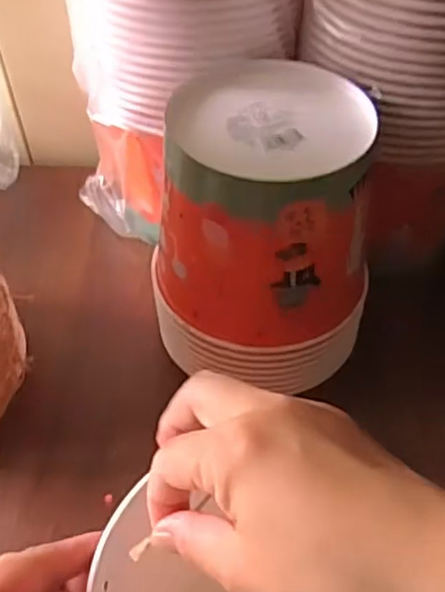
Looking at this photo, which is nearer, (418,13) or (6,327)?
(418,13)

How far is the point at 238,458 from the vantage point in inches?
8.30

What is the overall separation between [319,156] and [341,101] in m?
0.061

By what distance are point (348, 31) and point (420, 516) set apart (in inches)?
12.39

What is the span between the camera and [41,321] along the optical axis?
535 millimetres

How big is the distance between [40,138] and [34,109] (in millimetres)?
38

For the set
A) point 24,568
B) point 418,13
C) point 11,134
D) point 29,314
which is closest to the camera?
point 24,568

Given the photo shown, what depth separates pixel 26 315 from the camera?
1.768ft

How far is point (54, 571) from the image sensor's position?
0.259 metres

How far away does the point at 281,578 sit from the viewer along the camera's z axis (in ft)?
0.645

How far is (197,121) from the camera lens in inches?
15.94

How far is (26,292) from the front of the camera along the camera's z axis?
56.0cm

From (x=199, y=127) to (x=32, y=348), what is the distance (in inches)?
9.19

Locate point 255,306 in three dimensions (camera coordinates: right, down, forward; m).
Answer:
(0.021, 0.007, 0.416)

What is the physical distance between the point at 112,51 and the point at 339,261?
0.217 metres

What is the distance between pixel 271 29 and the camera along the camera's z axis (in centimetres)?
43.7

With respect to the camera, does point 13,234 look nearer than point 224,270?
No

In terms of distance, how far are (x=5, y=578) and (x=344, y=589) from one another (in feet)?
0.443

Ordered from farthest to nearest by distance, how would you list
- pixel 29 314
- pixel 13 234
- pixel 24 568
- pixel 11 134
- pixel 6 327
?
1. pixel 11 134
2. pixel 13 234
3. pixel 29 314
4. pixel 6 327
5. pixel 24 568

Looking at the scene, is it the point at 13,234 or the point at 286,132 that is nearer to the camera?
the point at 286,132

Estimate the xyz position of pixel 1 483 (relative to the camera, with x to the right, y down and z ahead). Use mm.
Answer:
(-153, 130, 433)

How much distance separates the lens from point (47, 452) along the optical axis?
0.452 meters

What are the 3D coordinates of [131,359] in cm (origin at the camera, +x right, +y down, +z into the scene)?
(-7.4, 5.1, 51.2)
